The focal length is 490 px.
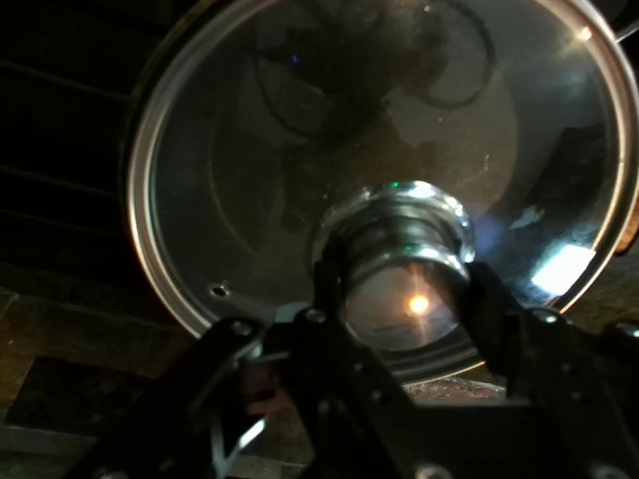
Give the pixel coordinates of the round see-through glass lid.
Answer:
[372,140]

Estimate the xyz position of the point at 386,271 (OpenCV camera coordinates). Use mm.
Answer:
(20, 9, 145)

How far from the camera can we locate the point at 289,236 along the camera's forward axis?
18.5 centimetres

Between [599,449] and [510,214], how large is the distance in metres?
0.124

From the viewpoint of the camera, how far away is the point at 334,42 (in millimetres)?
147

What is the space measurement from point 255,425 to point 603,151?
0.483ft

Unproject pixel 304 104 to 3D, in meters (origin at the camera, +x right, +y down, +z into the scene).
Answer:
(-0.005, -0.044, 0.158)

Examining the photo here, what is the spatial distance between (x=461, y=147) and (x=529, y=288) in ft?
0.230

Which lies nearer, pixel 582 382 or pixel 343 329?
pixel 582 382

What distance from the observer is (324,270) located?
0.507 feet

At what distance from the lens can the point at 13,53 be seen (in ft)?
0.663

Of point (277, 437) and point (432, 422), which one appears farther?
point (277, 437)

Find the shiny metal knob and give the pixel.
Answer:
(402, 256)

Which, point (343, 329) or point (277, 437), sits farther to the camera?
point (277, 437)

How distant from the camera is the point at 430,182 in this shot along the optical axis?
175 millimetres

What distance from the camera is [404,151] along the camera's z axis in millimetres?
168

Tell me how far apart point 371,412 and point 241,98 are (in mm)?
108

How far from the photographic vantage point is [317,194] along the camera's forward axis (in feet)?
0.575

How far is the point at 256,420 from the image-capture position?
119 mm
